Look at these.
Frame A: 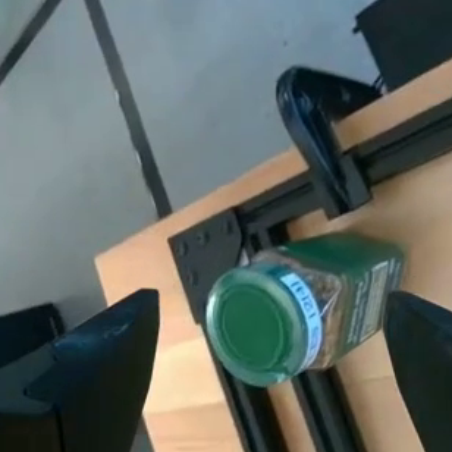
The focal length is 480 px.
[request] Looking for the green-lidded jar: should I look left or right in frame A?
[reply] right
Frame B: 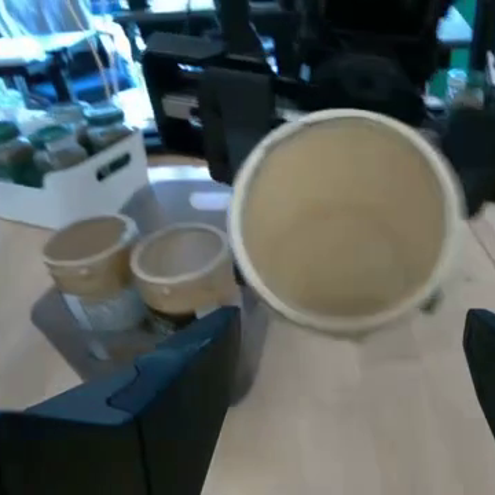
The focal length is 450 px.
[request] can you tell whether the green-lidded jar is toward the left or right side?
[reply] left
